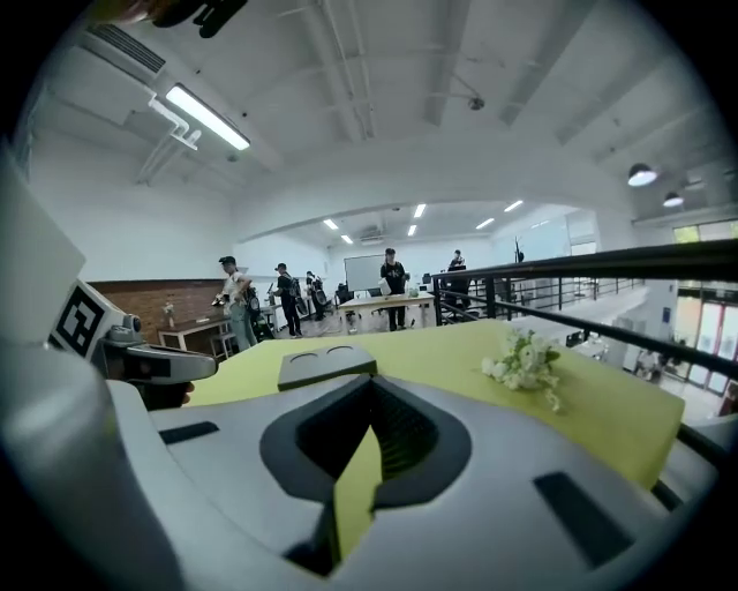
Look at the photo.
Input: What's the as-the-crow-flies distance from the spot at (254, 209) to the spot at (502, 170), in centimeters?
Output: 444.4 cm
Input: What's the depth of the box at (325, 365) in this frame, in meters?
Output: 0.414 m
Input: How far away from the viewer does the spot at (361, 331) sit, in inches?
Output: 150.5 in
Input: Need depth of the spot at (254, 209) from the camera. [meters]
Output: 2.797 m
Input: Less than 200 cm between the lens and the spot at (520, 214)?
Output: No
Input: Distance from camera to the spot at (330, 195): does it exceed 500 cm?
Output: No
